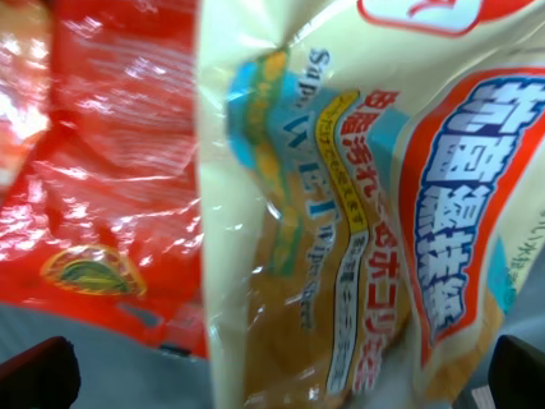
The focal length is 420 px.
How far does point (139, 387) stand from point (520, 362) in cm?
20.7

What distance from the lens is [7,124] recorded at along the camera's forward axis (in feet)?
0.504

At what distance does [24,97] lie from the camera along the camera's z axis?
0.150 metres

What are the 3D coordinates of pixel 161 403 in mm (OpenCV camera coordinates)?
(-63, 112, 233)

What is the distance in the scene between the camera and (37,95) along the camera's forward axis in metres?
0.151

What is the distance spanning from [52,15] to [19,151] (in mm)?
51

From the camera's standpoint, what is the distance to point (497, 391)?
3.56 inches

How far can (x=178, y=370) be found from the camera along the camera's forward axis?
223 millimetres

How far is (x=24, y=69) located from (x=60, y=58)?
0.012 metres

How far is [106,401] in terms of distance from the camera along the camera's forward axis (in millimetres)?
238

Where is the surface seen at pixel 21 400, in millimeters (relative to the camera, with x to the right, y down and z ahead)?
(-47, 36, 77)

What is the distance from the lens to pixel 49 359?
0.085 m

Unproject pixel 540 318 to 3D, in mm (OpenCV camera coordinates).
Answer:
(123, 53, 185)

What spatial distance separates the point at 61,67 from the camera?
5.95 inches

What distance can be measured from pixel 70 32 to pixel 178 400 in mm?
190

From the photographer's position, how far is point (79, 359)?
22.8 centimetres
